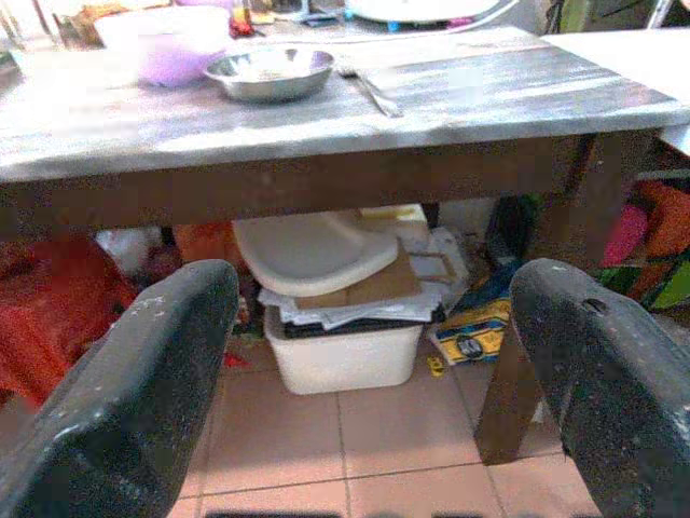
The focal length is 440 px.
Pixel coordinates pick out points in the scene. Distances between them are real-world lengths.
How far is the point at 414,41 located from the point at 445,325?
589 millimetres

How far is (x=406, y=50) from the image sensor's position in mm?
587

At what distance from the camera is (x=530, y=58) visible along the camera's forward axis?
528 millimetres

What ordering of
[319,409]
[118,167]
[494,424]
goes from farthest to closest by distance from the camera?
1. [319,409]
2. [494,424]
3. [118,167]

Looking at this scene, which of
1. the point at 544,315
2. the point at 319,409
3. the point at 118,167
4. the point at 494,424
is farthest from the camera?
the point at 319,409

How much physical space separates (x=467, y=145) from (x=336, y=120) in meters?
0.118

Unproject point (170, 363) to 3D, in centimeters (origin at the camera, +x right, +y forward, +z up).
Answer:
(-2.7, 6.7, -1.6)

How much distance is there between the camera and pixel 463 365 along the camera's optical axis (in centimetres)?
102.1

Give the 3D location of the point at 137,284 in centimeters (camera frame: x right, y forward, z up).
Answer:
(-45.4, 94.5, -6.1)

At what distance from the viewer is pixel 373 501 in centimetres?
81.5

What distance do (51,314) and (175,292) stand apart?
0.677 metres

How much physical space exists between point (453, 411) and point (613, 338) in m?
0.944

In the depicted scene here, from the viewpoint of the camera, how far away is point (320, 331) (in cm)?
84.5

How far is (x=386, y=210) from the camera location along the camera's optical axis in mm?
1011

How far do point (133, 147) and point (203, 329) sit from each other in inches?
13.95

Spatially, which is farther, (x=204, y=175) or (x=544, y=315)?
(x=204, y=175)

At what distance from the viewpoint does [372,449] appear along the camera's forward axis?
88.4cm

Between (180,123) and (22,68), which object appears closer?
(180,123)

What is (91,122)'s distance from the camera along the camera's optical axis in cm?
43.6

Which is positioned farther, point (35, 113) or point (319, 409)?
point (319, 409)

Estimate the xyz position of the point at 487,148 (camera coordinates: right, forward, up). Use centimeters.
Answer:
(12.3, 38.8, 9.5)

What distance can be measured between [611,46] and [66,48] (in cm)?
82.1

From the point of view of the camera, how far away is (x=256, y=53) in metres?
0.494
